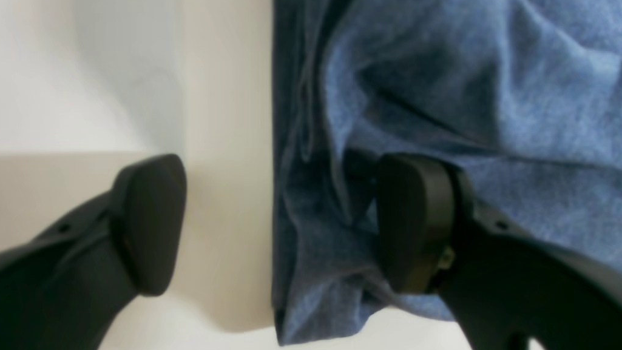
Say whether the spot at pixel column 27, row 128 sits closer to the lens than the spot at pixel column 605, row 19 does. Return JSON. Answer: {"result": true}
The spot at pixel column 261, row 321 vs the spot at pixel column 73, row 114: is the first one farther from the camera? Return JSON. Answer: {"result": true}
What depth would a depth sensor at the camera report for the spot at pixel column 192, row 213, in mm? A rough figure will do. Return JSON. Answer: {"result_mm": 124}
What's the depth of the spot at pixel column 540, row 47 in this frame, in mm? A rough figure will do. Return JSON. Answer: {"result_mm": 113}
